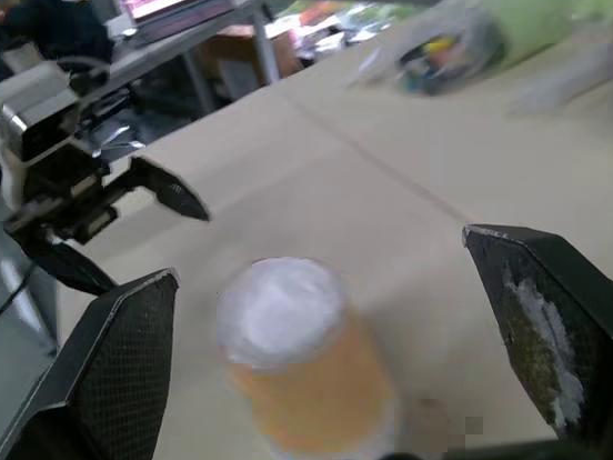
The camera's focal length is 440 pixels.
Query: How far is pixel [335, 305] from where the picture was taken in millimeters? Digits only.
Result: 200
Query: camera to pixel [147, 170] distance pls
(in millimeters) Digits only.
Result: 309
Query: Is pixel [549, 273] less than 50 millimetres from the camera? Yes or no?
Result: No
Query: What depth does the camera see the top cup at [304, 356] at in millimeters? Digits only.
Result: 186
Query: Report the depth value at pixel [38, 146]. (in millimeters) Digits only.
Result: 242
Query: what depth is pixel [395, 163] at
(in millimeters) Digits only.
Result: 493
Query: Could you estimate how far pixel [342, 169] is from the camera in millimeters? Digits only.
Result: 506
